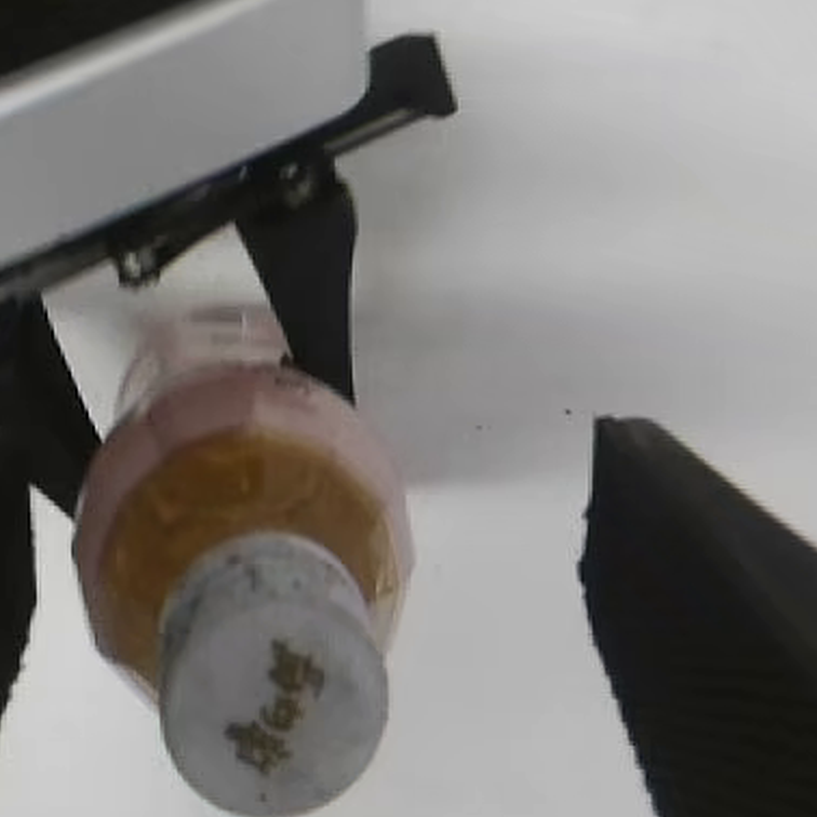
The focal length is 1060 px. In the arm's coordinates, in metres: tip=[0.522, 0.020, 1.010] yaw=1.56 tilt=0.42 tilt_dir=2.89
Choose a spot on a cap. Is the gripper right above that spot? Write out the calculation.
Cap: pixel (273, 703)
Going straight down, the gripper lands at: (276, 425)
Gap right in the picture ≈ -0.004 m
Gap up in the picture ≈ -0.027 m
Picture right, in the arm's axes = (cos(yaw), sin(yaw)) = (cos(1.56), sin(1.56)) = (0.011, 1.000)
Picture up, in the arm's axes = (-sin(yaw), cos(yaw)) = (-1.000, 0.011)
Move = gap right * picture right + gap up * picture up = -0.004 * (0.011, 1.000) + (-0.027) * (-1.000, 0.011) = (0.027, -0.004) m
Goal = tip + move = (0.522, 0.020) + (0.027, -0.004) = (0.549, 0.016) m
Distance to move = sqrt(0.027^2 + (-0.004)^2) = 0.027 m
Lined up (within 0.02 m)? 0.027 >= 0.02, so no
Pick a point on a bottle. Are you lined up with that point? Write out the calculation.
Bottle: pixel (238, 493)
Going straight down, the gripper lands at: (276, 425)
Gap right in the picture ≈ -0.006 m
Gap up in the picture ≈ -0.009 m
Picture right, in the arm's axes = (cos(yaw), sin(yaw)) = (cos(1.56), sin(1.56)) = (0.011, 1.000)
Picture up, in the arm's axes = (-sin(yaw), cos(yaw)) = (-1.000, 0.011)
Move = gap right * picture right + gap up * picture up = -0.006 * (0.011, 1.000) + (-0.009) * (-1.000, 0.011) = (0.009, -0.006) m
Goal = tip + move = (0.522, 0.020) + (0.009, -0.006) = (0.531, 0.014) m
Distance to move = sqrt(0.009^2 + (-0.006)^2) = 0.011 m
Lined up (within 0.02 m)? 0.011 < 0.02, so yes
